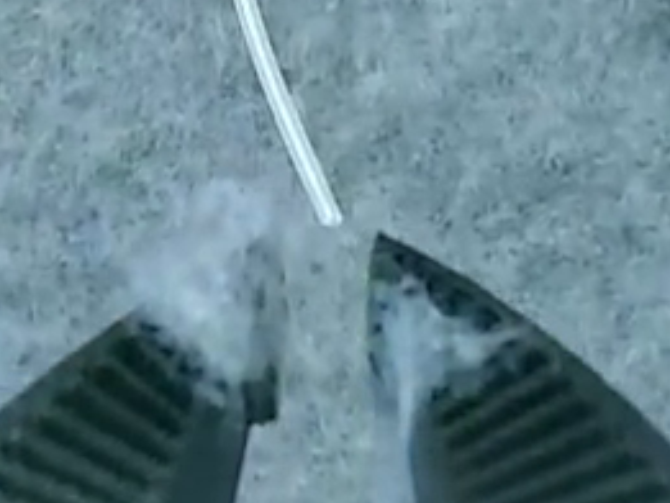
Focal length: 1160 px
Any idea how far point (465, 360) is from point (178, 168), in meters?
approximately 0.075 meters
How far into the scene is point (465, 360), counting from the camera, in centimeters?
approximately 11.3 centimeters
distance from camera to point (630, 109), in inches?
approximately 6.6 inches
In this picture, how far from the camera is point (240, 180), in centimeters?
approximately 17.4 centimeters
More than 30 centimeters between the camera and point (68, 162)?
no
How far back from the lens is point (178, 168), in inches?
approximately 6.9 inches
